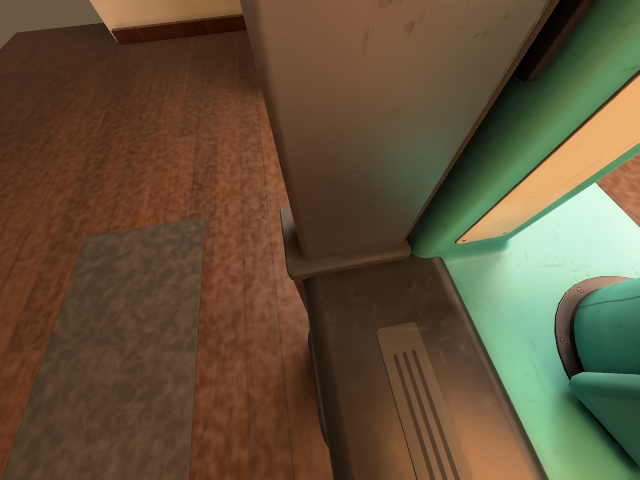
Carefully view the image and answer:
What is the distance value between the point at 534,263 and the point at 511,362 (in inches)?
4.19

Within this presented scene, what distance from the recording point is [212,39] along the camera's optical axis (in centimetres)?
249.3

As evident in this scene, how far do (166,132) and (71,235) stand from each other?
0.96 meters

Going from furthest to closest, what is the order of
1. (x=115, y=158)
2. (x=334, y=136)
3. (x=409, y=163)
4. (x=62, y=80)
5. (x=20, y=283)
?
(x=62, y=80) > (x=115, y=158) > (x=20, y=283) > (x=409, y=163) > (x=334, y=136)

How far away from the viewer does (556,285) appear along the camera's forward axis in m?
0.22

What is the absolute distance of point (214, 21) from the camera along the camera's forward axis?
2468 millimetres

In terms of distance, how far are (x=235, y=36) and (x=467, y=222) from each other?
339.8 cm

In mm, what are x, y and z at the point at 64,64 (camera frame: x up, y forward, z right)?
(1799, 2330, -2619)

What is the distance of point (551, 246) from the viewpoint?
242mm

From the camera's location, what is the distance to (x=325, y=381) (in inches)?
7.26

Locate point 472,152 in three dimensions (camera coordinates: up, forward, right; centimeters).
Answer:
(5.0, 13.0, 8.7)

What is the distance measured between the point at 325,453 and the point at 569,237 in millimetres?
1053

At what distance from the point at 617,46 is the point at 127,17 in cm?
386.1

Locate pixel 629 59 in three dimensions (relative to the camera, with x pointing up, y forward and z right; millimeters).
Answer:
(63, 79, 107)

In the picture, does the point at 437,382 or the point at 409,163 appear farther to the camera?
the point at 437,382

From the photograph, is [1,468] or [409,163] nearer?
[409,163]

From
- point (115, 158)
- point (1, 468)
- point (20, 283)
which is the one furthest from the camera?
point (115, 158)

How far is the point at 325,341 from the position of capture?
0.20m

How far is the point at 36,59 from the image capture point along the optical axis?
2.40 meters

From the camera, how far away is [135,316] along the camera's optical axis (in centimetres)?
111.0

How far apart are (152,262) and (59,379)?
0.59 metres

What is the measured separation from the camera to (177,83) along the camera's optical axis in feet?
6.89

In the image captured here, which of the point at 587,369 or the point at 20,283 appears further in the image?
the point at 20,283
